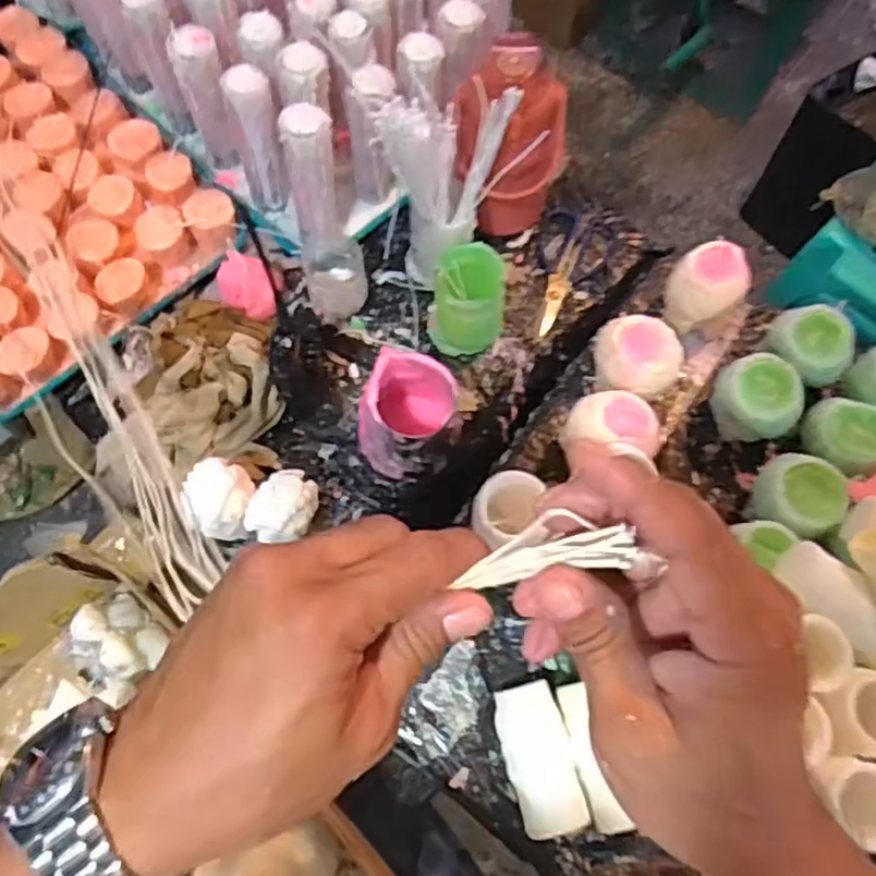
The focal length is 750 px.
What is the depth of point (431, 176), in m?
0.690
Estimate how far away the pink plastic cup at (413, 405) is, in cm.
70.7
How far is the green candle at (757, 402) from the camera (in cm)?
73.4
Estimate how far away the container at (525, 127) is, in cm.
76.2
